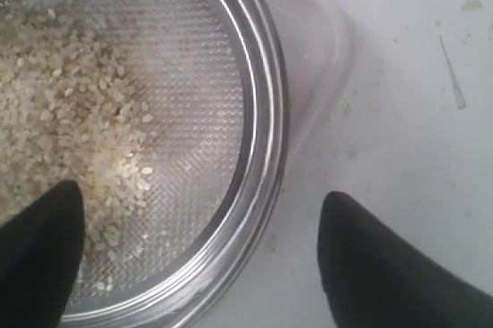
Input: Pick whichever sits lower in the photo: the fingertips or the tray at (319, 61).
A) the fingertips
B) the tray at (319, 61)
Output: A) the fingertips
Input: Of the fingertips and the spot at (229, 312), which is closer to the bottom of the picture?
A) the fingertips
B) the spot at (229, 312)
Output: B) the spot at (229, 312)
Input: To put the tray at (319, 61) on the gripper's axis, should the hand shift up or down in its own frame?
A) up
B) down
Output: A) up
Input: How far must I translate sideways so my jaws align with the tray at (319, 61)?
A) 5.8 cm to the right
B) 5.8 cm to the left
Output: A) 5.8 cm to the right
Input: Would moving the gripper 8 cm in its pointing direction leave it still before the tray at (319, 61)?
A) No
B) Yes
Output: B) Yes
